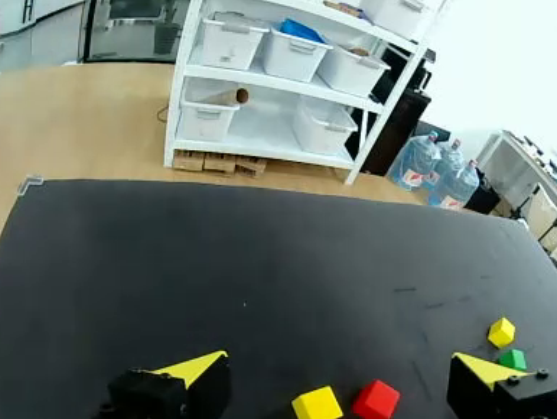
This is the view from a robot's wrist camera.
Input: Depth to the point at (387, 25), please.
Output: 1.23 m
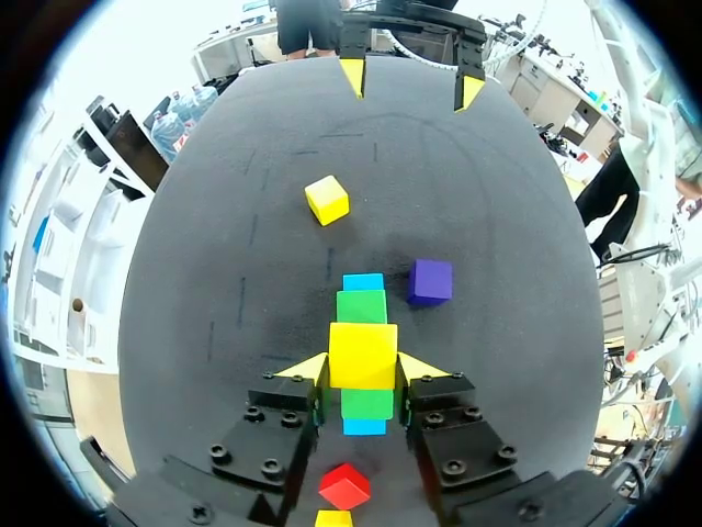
Input: Depth to the point at (398, 90), please.
Output: 0.32 m
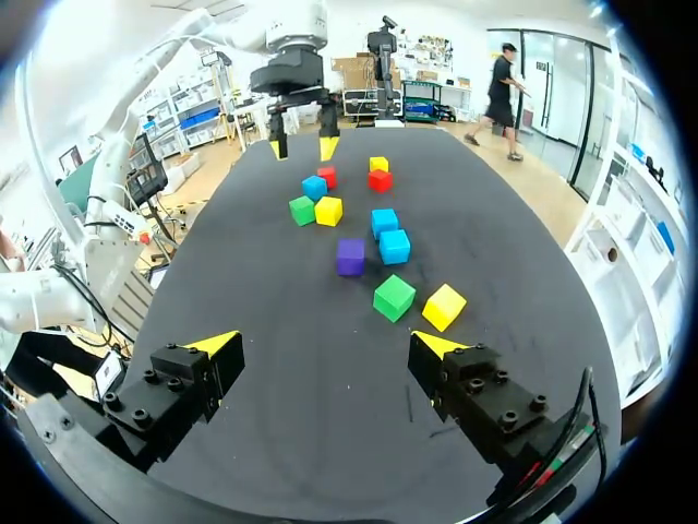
Input: Depth to the point at (214, 331), please.
Output: 0.23 m
